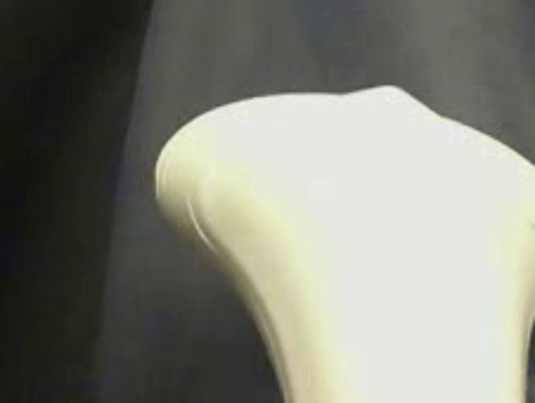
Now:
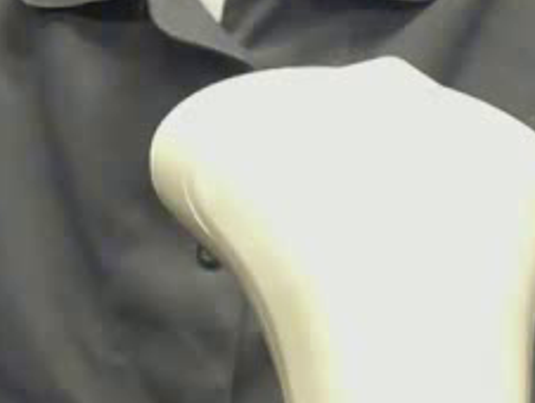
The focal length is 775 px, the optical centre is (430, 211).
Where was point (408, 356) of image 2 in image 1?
moved
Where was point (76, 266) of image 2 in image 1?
[533, 33]
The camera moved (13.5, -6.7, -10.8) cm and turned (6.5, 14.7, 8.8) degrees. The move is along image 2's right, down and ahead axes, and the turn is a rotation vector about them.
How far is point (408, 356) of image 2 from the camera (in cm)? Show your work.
Same point in image 1: it moved, so can't triangulate
Estimated depth ≈ 11.8 cm
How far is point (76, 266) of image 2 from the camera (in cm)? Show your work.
Same point in image 1: (533, 33)
Lens distortion: too large to triangulate
Estimated depth ≈ 35.0 cm
